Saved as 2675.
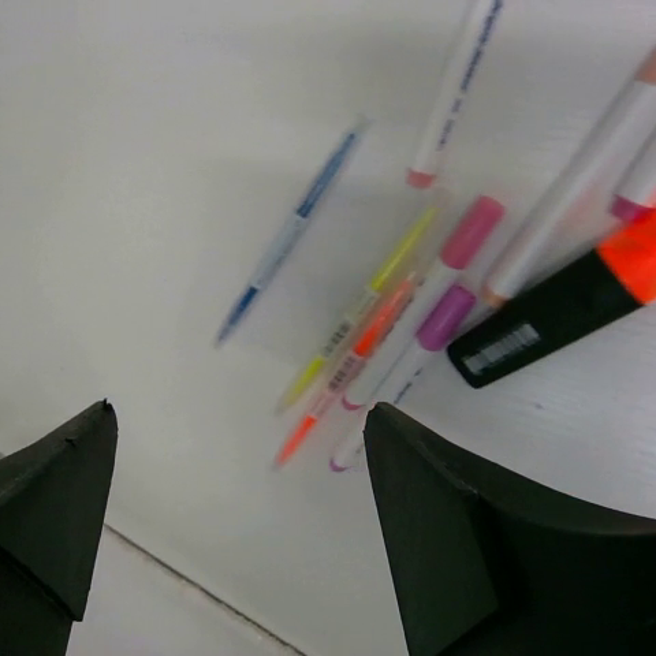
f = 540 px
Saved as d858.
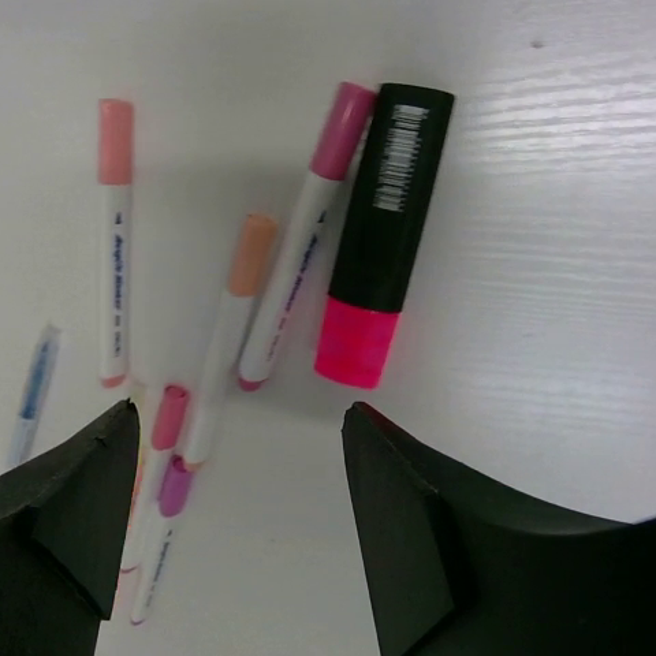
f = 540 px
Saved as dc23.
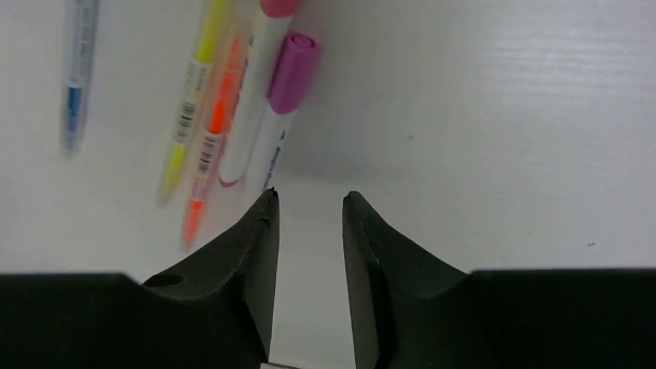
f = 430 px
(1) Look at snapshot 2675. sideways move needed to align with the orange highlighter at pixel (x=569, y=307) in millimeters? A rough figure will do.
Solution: 124 mm to the right
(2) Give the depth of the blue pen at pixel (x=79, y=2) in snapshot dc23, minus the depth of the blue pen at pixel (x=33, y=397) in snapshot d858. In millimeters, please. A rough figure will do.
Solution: -108 mm
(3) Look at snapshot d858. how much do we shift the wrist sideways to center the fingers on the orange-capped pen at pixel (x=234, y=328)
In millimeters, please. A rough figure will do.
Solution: 3 mm to the left
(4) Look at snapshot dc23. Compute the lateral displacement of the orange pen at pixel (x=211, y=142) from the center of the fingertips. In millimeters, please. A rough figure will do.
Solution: 45 mm to the left
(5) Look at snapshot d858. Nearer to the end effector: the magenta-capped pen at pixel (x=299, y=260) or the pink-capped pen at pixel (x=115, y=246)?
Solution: The magenta-capped pen
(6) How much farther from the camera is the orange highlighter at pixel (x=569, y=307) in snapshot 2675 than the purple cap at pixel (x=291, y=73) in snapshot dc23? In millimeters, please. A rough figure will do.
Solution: 45 mm
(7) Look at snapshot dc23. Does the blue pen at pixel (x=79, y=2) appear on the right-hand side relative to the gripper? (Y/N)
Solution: N
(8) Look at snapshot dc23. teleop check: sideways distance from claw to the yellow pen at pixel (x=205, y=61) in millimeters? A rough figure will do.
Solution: 41 mm to the left
